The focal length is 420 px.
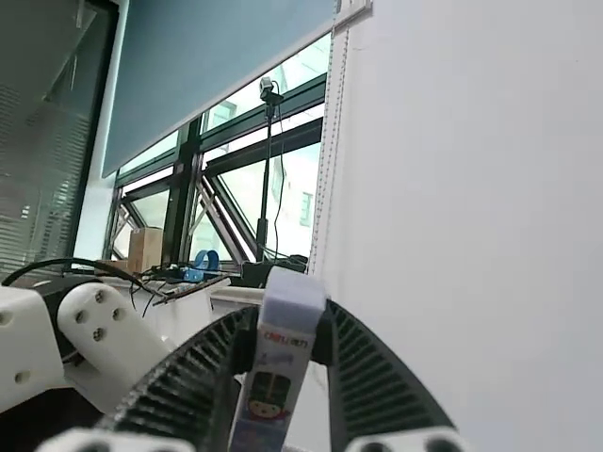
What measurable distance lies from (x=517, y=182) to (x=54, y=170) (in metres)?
2.198

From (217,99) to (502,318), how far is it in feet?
3.283

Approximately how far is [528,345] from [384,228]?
24.8cm

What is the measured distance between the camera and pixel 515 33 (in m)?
0.540

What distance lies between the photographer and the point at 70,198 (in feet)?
6.974

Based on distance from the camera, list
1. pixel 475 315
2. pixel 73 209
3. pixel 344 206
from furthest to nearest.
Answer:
1. pixel 73 209
2. pixel 344 206
3. pixel 475 315

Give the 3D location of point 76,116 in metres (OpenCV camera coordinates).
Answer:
(-1.194, -0.565, 2.186)

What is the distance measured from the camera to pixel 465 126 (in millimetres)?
570

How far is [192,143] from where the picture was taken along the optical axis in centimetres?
158.5

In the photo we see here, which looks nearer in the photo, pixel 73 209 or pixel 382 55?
pixel 382 55

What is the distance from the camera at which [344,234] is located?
27.57 inches

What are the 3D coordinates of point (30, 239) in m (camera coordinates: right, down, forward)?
(-1.312, 0.062, 2.003)

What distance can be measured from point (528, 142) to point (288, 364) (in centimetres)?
48.5

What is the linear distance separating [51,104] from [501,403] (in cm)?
236.9

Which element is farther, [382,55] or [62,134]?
[62,134]

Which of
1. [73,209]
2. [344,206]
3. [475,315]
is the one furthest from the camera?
[73,209]

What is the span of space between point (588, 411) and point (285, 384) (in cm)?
42.9

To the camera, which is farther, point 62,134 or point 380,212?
point 62,134

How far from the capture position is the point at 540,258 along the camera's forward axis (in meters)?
0.473

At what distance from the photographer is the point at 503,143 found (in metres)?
0.528

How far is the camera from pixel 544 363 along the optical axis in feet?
1.502

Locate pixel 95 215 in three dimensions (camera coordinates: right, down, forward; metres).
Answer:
(-1.057, -0.056, 2.106)

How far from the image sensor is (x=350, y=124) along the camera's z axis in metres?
0.734
